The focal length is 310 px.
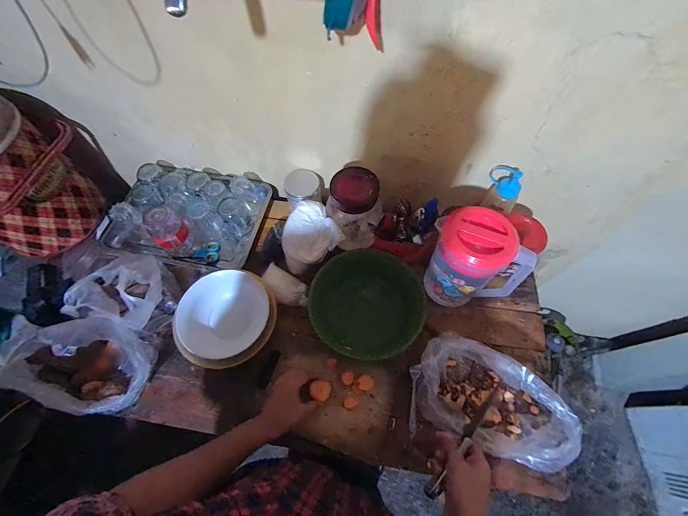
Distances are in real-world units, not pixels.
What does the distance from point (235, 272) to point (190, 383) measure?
246 mm

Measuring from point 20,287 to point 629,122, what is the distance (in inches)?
57.34

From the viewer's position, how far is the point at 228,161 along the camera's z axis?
82.2cm

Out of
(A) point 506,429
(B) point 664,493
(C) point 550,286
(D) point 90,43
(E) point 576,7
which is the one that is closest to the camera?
(E) point 576,7

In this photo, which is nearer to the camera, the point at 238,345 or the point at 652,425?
the point at 238,345

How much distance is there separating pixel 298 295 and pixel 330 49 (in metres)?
0.48

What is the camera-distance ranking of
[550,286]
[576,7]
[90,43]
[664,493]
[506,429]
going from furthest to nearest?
[550,286] → [664,493] → [90,43] → [506,429] → [576,7]

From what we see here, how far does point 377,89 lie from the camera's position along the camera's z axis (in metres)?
0.56

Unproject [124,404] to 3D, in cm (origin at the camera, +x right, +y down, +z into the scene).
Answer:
(-43.6, 29.1, 60.8)

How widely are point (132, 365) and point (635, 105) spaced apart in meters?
0.99

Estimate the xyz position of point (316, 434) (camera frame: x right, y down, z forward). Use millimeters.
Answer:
(-52, 334, 585)

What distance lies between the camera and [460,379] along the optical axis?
0.64 metres

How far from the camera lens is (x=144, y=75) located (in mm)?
780

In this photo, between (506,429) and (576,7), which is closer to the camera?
(576,7)

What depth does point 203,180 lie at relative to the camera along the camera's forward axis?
807 millimetres

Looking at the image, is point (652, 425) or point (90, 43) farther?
point (652, 425)

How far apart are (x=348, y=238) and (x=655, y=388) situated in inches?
54.89

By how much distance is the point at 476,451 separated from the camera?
44.8cm

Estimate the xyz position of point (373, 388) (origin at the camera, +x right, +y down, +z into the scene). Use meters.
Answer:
(0.058, 0.259, 0.614)

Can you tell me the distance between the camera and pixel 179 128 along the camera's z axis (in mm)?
761

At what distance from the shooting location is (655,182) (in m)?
0.63

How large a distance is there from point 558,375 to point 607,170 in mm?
839

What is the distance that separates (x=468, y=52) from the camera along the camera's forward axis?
1.587 ft
